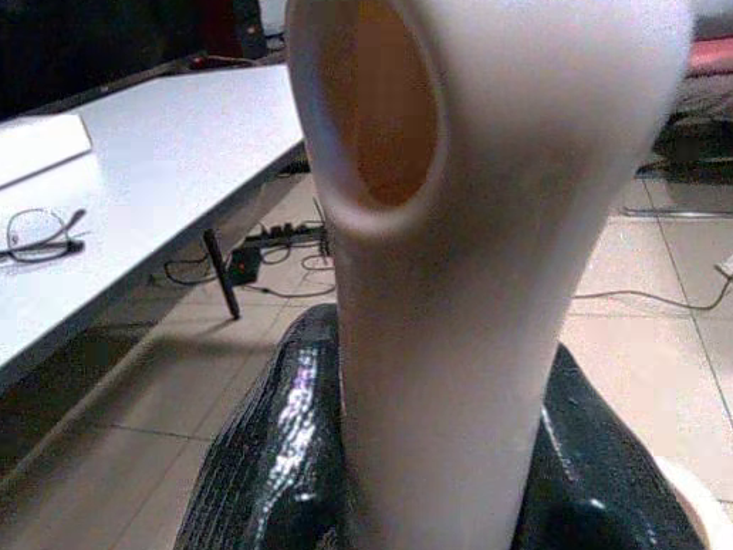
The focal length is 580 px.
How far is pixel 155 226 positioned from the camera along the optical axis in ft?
1.694

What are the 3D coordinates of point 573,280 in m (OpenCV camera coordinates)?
(0.025, 0.001, 0.070)

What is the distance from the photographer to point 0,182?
72.6cm

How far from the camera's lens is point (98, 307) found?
0.429 m

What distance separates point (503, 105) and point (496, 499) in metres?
0.039

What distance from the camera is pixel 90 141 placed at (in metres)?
0.823

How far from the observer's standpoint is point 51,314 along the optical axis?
0.403 meters

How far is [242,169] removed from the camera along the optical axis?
2.076ft

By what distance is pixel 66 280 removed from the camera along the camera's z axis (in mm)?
441

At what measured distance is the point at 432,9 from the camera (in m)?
0.054

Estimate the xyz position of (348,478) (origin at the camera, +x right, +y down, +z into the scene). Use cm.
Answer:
(-0.2, 2.2, 6.1)

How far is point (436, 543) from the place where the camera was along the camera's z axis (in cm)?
6.1

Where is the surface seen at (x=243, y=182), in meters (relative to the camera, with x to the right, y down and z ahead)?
(-0.127, -0.095, 0.601)
